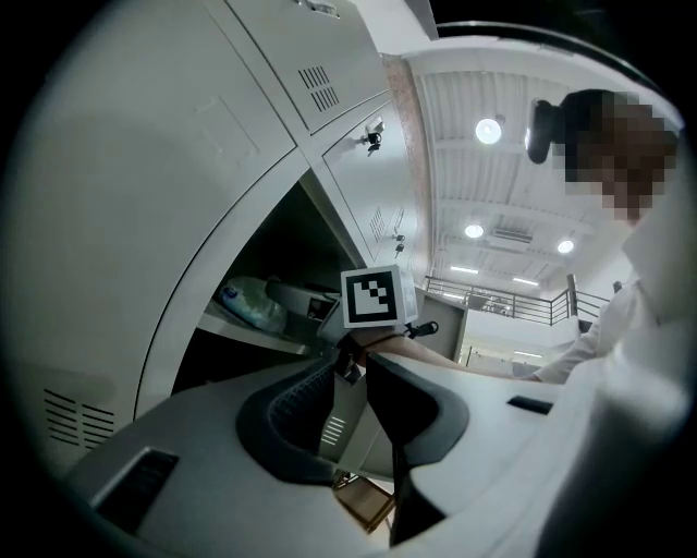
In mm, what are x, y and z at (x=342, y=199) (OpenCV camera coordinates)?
(-14, -125, 250)

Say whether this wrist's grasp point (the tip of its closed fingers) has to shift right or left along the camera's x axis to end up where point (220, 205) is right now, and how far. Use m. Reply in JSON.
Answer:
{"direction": "left", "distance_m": 0.118}

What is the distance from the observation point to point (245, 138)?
10.8 centimetres

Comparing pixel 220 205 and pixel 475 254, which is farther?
pixel 475 254

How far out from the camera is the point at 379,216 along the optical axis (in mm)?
383

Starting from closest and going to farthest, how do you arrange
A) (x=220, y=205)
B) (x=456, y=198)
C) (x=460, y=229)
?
(x=220, y=205), (x=456, y=198), (x=460, y=229)

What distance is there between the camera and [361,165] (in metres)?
0.27

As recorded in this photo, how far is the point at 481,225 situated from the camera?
3.87 meters

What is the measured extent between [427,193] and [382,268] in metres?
4.02

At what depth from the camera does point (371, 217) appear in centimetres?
34.8

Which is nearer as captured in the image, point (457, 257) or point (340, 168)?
point (340, 168)

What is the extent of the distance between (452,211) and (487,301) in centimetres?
280.0

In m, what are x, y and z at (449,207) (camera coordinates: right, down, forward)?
(2.753, -1.964, 4.030)

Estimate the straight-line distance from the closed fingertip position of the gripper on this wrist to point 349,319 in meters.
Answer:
0.07

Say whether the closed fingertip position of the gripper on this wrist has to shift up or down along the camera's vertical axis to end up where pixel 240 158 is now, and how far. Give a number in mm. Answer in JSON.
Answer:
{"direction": "up", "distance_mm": 160}

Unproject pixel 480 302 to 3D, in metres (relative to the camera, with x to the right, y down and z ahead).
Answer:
(3.806, 0.741, 4.082)

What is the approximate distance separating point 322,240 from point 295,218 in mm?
69

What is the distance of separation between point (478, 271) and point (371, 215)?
6.20 m

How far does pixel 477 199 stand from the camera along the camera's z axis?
11.400 feet

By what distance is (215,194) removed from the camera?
0.10 m

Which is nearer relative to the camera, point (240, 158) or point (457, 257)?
point (240, 158)

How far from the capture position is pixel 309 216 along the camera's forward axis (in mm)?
266

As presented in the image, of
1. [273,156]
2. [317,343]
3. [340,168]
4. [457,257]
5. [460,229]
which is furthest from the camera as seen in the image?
[457,257]

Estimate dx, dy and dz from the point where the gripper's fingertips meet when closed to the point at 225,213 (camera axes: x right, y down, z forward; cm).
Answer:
(-11.6, -10.9, 0.6)

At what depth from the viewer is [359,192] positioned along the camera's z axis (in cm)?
29.0

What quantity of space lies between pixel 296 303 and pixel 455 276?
19.935 ft

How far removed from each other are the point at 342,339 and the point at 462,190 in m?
4.98
